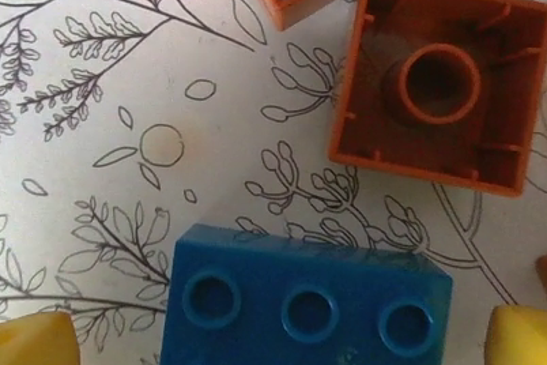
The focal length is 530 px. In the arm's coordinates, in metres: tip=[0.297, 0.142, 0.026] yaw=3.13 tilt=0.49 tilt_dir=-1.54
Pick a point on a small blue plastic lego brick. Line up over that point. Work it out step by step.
Small blue plastic lego brick: at (305, 360)
Spot straight below the gripper: (282, 337)
Error right in the picture ≈ 0.004 m
Error up in the picture ≈ -0.002 m
Picture right, in the arm's axes = (cos(yaw), sin(yaw)) = (cos(3.13), sin(3.13)) = (-1.000, 0.012)
Picture up, in the arm's axes = (-sin(yaw), cos(yaw)) = (-0.012, -1.000)
Move = error right × picture right + error up × picture up = 0.004 × (-1.000, 0.012) + (-0.002) × (-0.012, -1.000) = (-0.004, 0.002) m
Target = tip + move = (0.297, 0.142) + (-0.004, 0.002) = (0.293, 0.144) m
Length of the move = √((-0.004)² + 0.002²) = 0.004 m
Lined up before moving (within 0.02 m)? 0.004 < 0.02, so yes
